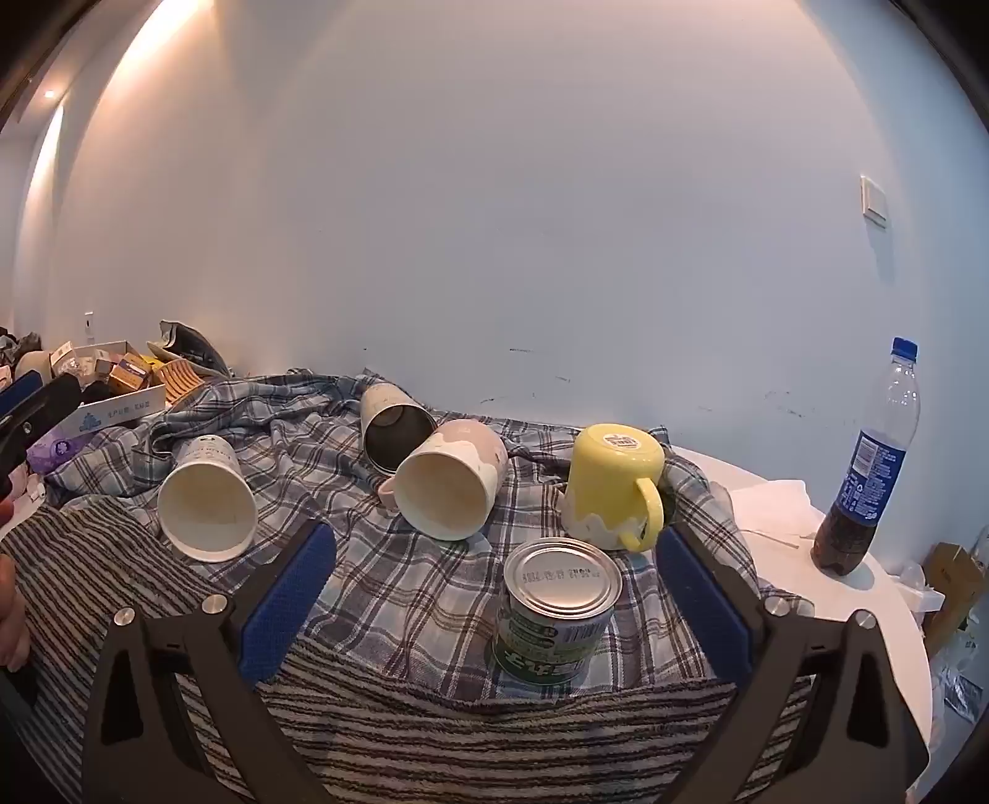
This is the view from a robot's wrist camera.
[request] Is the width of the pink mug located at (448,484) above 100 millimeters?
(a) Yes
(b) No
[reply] b
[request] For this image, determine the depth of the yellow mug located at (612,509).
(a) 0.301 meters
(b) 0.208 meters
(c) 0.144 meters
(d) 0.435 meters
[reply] a
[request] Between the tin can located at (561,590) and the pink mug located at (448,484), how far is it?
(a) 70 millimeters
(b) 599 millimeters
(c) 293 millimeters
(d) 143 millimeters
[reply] d
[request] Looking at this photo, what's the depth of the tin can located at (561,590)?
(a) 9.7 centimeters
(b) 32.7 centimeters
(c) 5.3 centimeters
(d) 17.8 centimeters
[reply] d
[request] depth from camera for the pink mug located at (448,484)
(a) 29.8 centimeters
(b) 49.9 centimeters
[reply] a
